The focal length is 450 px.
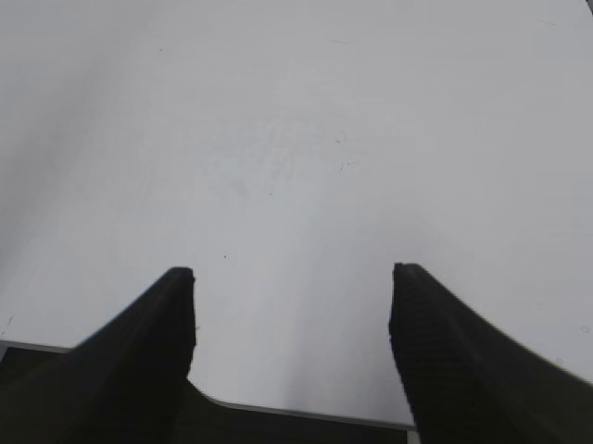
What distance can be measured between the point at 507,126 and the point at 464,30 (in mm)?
172

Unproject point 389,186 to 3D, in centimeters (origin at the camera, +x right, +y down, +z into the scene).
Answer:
(8.6, -1.8, 43.0)

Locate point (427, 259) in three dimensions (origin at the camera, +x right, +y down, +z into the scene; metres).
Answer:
(0.108, 0.046, 0.381)

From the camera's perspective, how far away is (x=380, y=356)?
335 millimetres

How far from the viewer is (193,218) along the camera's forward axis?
418mm

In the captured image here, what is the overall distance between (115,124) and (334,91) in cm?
24.6

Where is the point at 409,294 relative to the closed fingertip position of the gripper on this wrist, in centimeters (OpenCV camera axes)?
(2.6, -0.5, -1.7)

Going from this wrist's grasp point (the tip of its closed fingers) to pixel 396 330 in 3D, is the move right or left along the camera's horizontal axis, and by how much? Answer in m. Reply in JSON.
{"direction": "right", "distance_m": 0.026}

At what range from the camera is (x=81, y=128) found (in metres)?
0.499

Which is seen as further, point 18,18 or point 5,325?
point 18,18

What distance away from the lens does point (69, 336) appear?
0.355 m

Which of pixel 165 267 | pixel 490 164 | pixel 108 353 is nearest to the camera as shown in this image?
pixel 108 353

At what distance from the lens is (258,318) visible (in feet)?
1.171

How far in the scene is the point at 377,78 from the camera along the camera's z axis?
1.729 feet

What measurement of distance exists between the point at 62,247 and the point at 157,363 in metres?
0.363

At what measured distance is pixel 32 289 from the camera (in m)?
0.381

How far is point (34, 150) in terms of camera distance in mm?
481

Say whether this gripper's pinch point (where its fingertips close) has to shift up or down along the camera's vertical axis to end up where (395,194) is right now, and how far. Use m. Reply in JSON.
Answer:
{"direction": "up", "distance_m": 0.035}

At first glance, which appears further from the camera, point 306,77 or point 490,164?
point 306,77

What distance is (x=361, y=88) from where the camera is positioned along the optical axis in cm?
51.7

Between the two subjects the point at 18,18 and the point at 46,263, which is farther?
the point at 18,18

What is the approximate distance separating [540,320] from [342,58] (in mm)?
360

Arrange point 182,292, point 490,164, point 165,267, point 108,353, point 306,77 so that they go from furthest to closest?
1. point 306,77
2. point 490,164
3. point 165,267
4. point 182,292
5. point 108,353

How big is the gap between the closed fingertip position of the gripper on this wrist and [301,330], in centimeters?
23.9

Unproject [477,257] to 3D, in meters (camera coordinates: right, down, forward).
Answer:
(0.149, 0.044, 0.380)

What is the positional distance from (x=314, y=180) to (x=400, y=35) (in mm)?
259

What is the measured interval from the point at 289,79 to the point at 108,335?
0.481 meters
